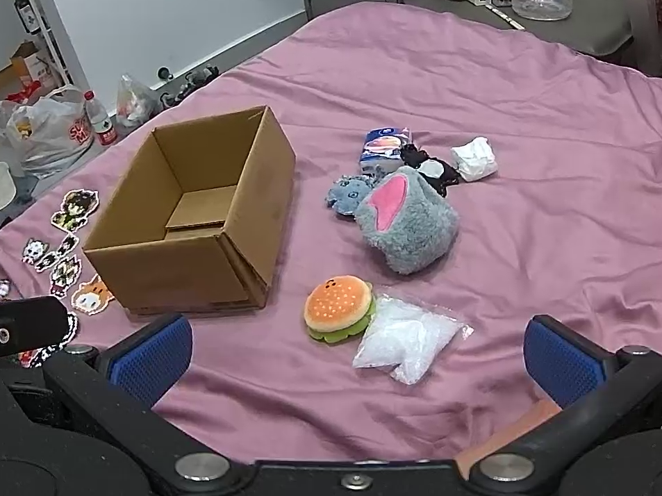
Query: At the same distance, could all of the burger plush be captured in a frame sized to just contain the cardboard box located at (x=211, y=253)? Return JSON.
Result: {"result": "yes"}
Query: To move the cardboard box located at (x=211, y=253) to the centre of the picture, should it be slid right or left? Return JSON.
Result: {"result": "right"}
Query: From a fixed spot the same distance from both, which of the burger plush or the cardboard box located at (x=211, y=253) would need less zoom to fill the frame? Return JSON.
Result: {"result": "the cardboard box"}
